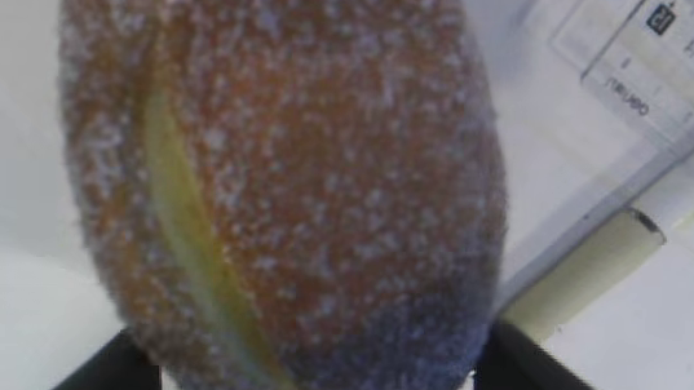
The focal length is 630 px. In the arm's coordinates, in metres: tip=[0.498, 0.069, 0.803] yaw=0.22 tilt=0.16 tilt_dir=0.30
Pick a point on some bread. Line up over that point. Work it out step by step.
Bread: pixel (281, 155)
Going straight down, the gripper lands at: (320, 367)
Gap right in the image ≈ -0.009 m
Gap up in the image ≈ 0.049 m
Image right, in the arm's axes = (cos(yaw), sin(yaw)) = (cos(0.22), sin(0.22)) = (0.976, 0.218)
Image up, in the arm's axes = (-sin(yaw), cos(yaw)) = (-0.218, 0.976)
Move = gap right × image right + gap up × image up = -0.009 × (0.976, 0.218) + 0.049 × (-0.218, 0.976) = (-0.019, 0.046) m
Goal = tip + move = (0.498, 0.069) + (-0.019, 0.046) = (0.479, 0.115) m
Distance to move = √((-0.019)² + 0.046²) = 0.050 m
Lined up to begin with (within 0.02 m)? 0.050 ≥ 0.02, so no
